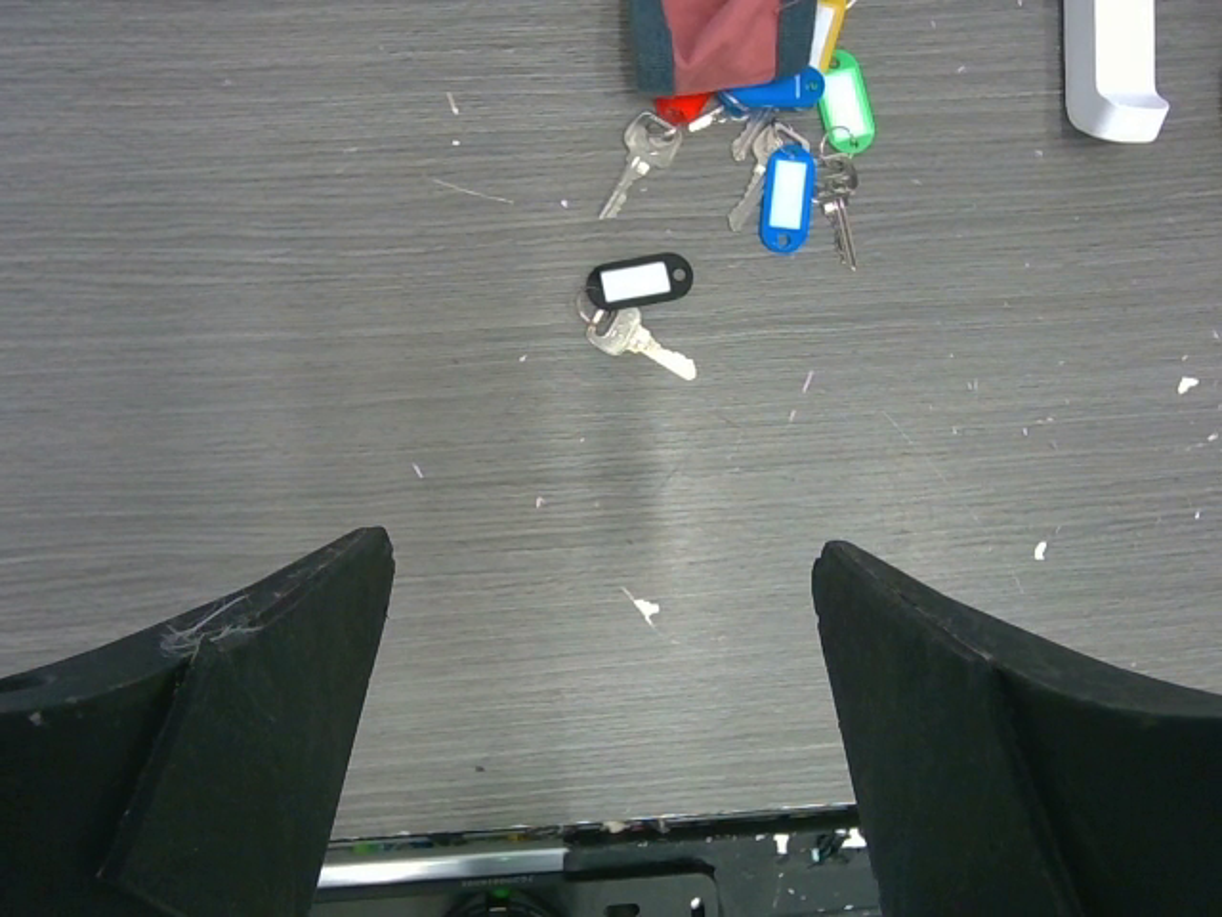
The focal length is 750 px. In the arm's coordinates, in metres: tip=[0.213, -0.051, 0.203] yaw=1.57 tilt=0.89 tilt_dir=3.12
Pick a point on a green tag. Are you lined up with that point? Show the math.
Green tag: at (846, 109)
Spot straight below the gripper: (590, 503)
Gap right in the picture ≈ 0.115 m
Gap up in the picture ≈ 0.182 m
Picture right, in the arm's axes = (cos(yaw), sin(yaw)) = (cos(1.57), sin(1.57)) = (0.001, 1.000)
Picture up, in the arm's axes = (-sin(yaw), cos(yaw)) = (-1.000, 0.001)
Move = gap right × picture right + gap up × picture up = 0.115 × (0.001, 1.000) + 0.182 × (-1.000, 0.001) = (-0.182, 0.115) m
New position = tip + move = (0.213, -0.051) + (-0.182, 0.115) = (0.031, 0.064) m
Length of the move = √((-0.182)² + 0.115²) = 0.215 m
Lined up (within 0.02 m)? 0.215 ≥ 0.02, so no
